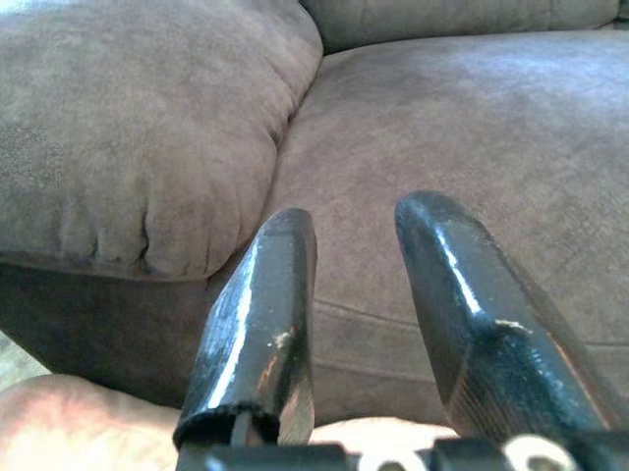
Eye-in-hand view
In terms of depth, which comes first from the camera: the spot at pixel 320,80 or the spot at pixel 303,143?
spot at pixel 303,143
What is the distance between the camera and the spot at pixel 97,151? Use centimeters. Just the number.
20.0
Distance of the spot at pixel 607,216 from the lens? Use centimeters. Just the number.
25.7
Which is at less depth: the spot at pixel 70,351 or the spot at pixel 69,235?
spot at pixel 69,235
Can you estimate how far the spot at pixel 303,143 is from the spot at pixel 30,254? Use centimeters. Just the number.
22.0
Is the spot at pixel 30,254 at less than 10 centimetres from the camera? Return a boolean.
False
